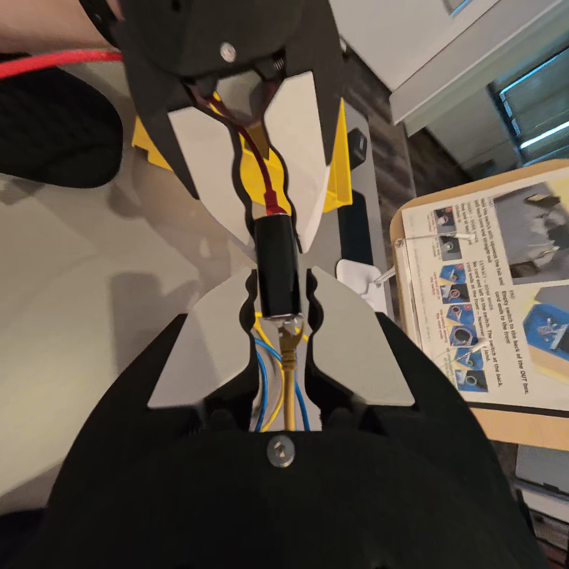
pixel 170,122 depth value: 11 centimeters
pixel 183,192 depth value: 32 centimeters
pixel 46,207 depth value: 23 centimeters
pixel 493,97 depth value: 308 centimeters
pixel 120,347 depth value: 25 centimeters
